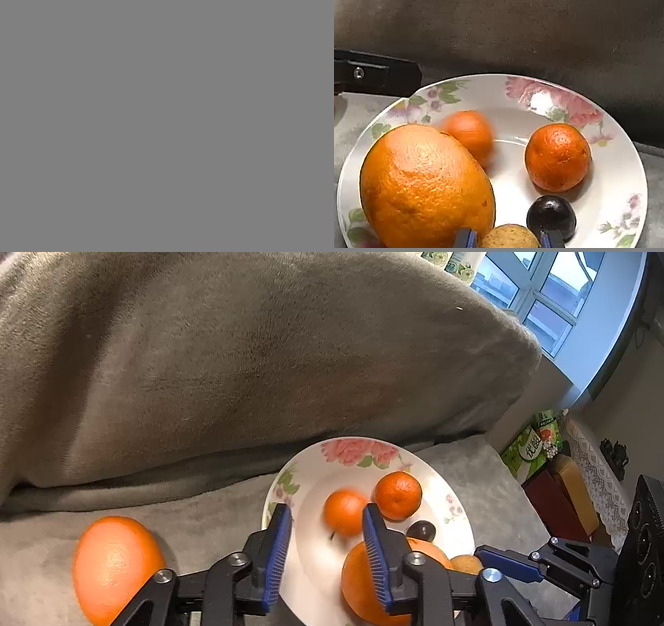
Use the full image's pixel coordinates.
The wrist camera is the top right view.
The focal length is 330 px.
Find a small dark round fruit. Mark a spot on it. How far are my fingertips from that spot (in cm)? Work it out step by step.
Where the fingertips would meet: pixel (507, 246), depth ≈ 12.9 cm
Small dark round fruit: pixel (551, 216), depth ≈ 17.0 cm
Forward = object depth − fingertip depth = 17.0 − 12.9 = 4.1 cm
Right of the fingertips ≈ 2.3 cm
Down from the fingertips ≈ -0.5 cm
Total distance = √(forward² + right² + down²) = √(4.1² + 2.3² + (-0.5)²) = 4.7 cm
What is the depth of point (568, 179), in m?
0.184
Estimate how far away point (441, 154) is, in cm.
13.4
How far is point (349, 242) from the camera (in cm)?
14.8
